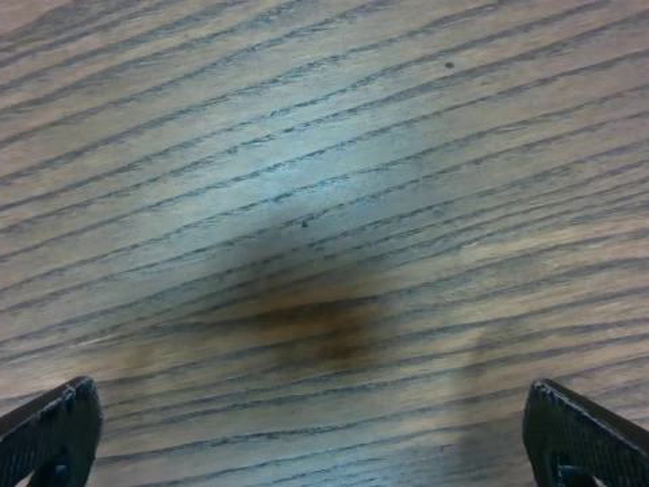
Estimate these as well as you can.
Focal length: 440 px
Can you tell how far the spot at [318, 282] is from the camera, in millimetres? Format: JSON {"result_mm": 131}
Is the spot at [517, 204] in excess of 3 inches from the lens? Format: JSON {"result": true}
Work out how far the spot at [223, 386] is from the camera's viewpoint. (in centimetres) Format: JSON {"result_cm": 12.8}
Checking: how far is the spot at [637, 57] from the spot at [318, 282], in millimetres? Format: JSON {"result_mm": 121}
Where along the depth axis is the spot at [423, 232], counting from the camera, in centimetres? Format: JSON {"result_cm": 13.3}
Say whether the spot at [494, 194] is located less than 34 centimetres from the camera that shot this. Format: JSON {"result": true}
